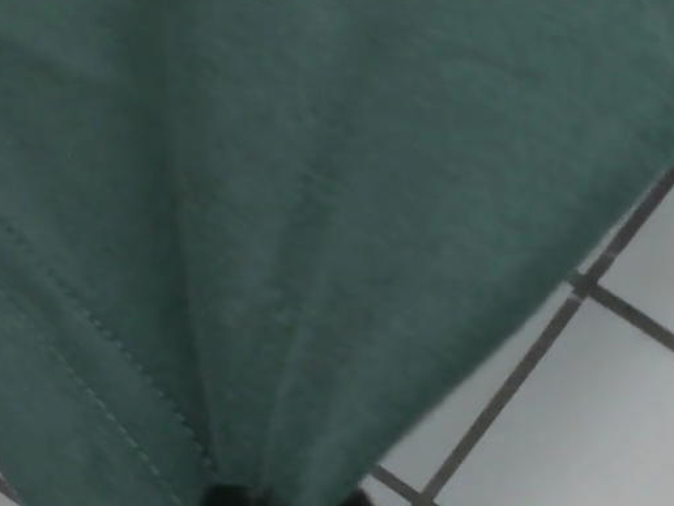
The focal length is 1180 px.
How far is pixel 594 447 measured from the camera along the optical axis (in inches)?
8.03

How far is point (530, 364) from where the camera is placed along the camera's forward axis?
0.665ft

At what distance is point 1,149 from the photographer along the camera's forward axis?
209 millimetres

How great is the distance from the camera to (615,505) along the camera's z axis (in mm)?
205
